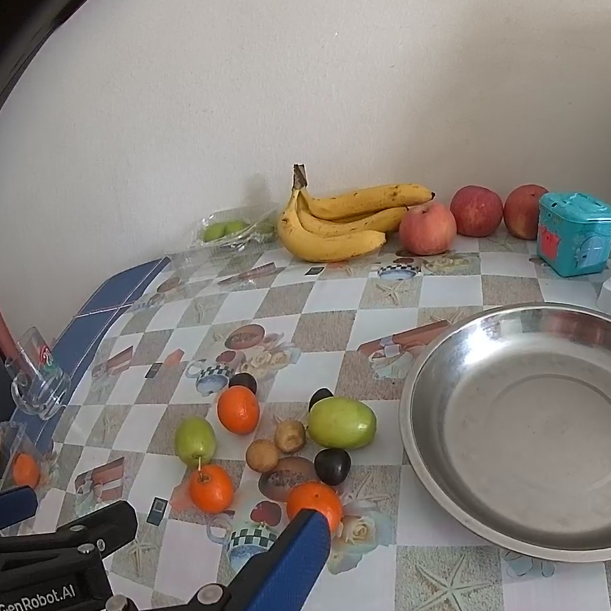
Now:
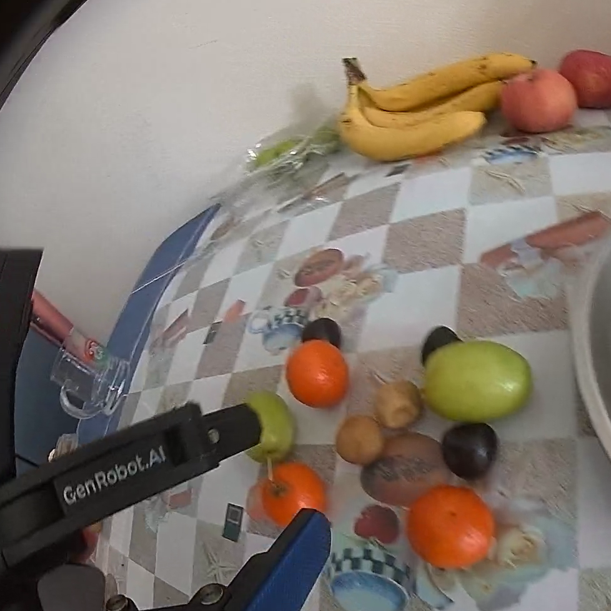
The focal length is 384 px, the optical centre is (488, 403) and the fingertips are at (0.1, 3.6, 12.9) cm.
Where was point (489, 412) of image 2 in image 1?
[346, 442]
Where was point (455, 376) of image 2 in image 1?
[327, 416]
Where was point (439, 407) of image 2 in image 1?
[315, 436]
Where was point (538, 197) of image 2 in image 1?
[408, 307]
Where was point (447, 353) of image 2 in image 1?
[324, 402]
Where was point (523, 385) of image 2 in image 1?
[370, 428]
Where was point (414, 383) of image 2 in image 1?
[302, 422]
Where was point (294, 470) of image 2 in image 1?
[214, 472]
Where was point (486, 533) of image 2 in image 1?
[337, 519]
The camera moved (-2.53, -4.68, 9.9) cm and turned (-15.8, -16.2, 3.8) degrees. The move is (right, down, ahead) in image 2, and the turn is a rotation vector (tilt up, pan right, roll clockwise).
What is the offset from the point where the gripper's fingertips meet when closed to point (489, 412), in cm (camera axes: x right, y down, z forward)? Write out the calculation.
Match in image 1: (346, 442)
Lens distortion: small
Corrected for the turn = (346, 442) rotated by (15.8, 16.2, -3.8) degrees = (460, 341)
Parallax in y = 341 - 412 = -71 px
Pixels from centre = 341 - 403 = -62 px
Depth = (focal length * move down - pixels from centre * move ahead) / parallax = (384 * (-4.68) - (-62) * 9.9) / (-71) = (-1797.12 - (-613.8)) / (-71) = -1183.32 / (-71) = 16.7 cm
Right of the camera = (x - centre x) * depth / focal length = (489 - 488) * 16.7 / 384 = 0.0 cm
Down from the camera = (y - centre y) * depth / focal length = (412 - 403) * 16.7 / 384 = 0.4 cm
Offset = (right, down, depth) - fingertips = (0.0, 0.4, 16.7) - (0.1, 3.6, 12.9) = (-0.1, -3.2, 3.8) cm
Between the fingers? no
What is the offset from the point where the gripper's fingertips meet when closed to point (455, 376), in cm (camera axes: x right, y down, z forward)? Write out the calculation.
Match in image 1: (327, 416)
Lens distortion: small
Corrected for the turn = (327, 416) rotated by (15.8, 16.2, -3.8) degrees = (440, 317)
Parallax in y = 317 - 376 = -59 px
Pixels from centre = 317 - 403 = -86 px
Depth = (focal length * move down - pixels from centre * move ahead) / parallax = (384 * (-4.68) - (-86) * 9.9) / (-59) = (-1797.12 - (-851.4)) / (-59) = -945.72 / (-59) = 16.0 cm
Right of the camera = (x - centre x) * depth / focal length = (455 - 488) * 16.0 / 384 = -1.4 cm
Down from the camera = (y - centre y) * depth / focal length = (376 - 403) * 16.0 / 384 = -1.1 cm
Offset = (right, down, depth) - fingertips = (-1.4, -1.1, 16.0) - (0.1, 3.6, 12.9) = (-1.5, -4.7, 3.1) cm
Between the fingers? no
